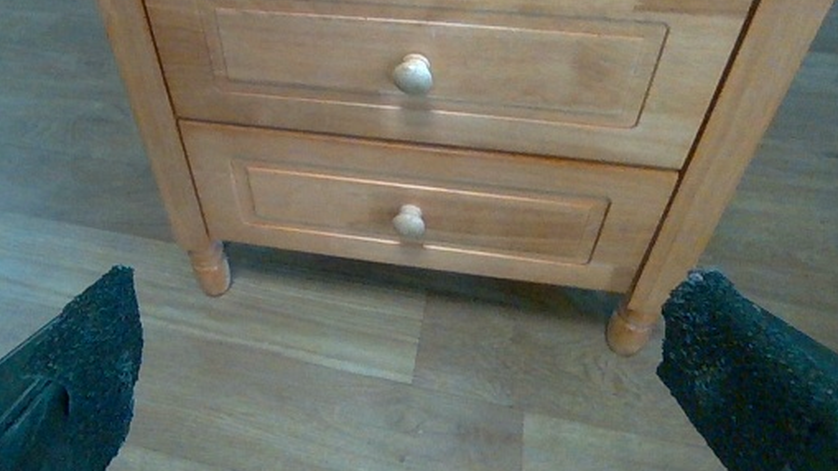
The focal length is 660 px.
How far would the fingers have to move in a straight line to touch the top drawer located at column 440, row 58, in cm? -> 33.3 centimetres.
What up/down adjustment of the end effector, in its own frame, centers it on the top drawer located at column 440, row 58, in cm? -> Down 9.6 centimetres.
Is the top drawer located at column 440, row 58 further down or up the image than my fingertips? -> Up.
